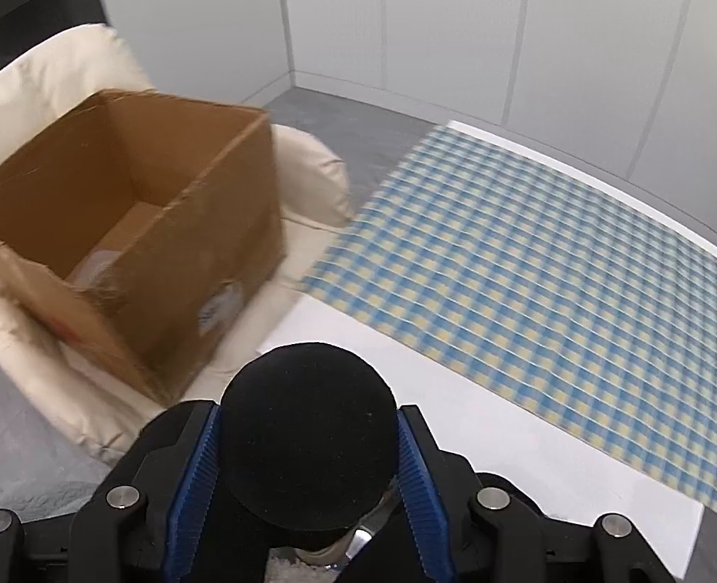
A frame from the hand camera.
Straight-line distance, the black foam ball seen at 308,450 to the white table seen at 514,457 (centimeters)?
That's roughly 34.6 centimeters.
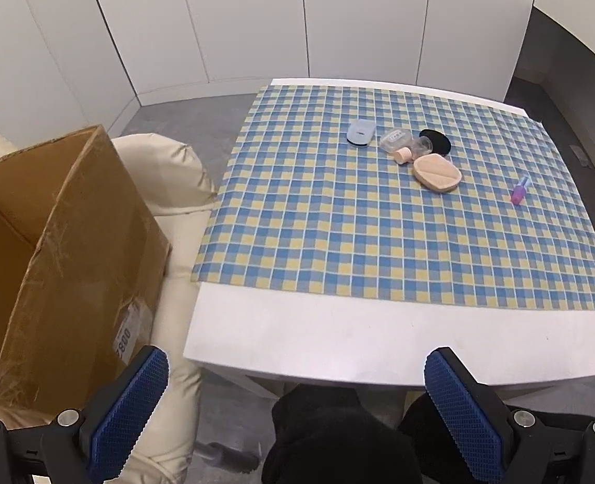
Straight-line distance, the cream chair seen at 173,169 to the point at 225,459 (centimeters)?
That's roughly 50.7 centimeters.
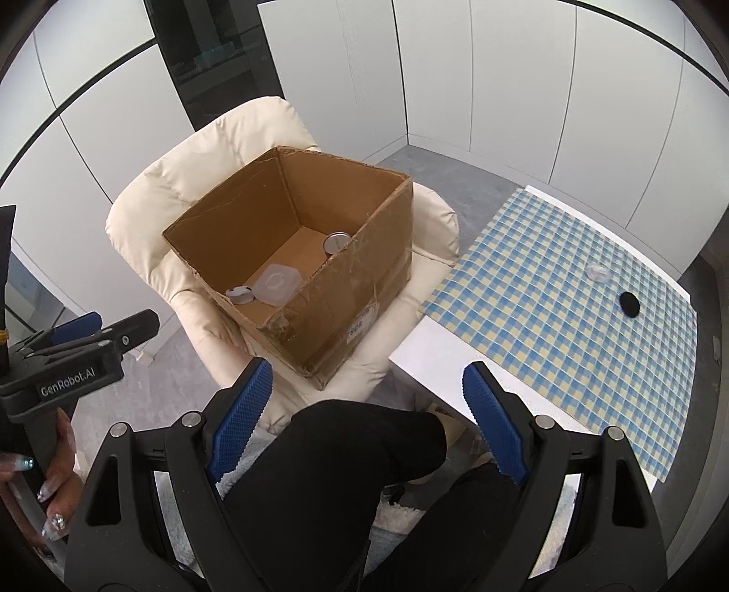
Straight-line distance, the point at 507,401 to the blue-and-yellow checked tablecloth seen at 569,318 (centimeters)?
That's roughly 41.5 centimeters.
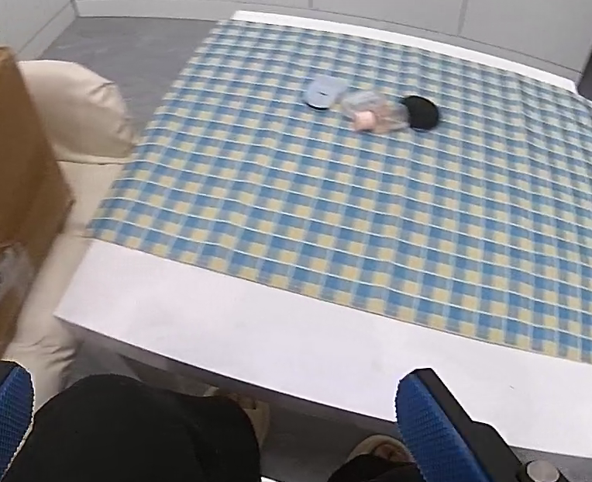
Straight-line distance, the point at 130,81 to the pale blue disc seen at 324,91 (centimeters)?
That's roughly 93.8 centimeters.
